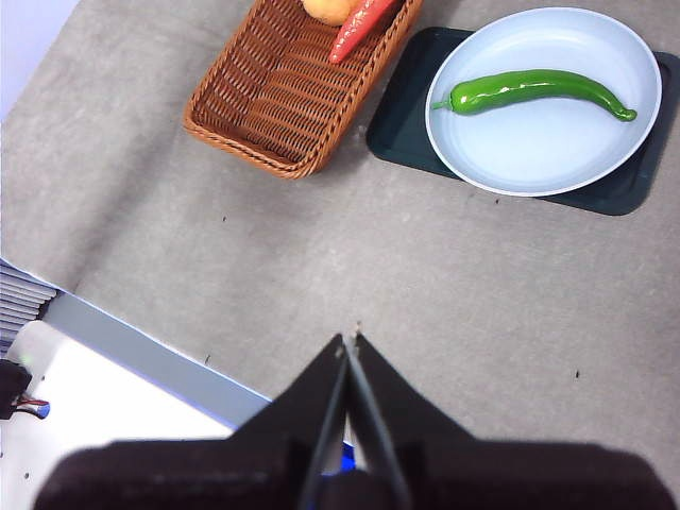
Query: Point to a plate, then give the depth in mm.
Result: (543, 150), 441 mm
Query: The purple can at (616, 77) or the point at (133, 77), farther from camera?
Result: I can't tell, because I don't see any purple can.
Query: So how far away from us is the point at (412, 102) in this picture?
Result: Around 508 mm.
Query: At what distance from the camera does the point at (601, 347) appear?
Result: I'd estimate 380 mm.
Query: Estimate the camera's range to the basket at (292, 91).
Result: Maybe 558 mm.
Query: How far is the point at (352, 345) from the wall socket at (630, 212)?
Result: I can't find the wall socket in this picture.
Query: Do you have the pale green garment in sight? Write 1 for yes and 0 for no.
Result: 0
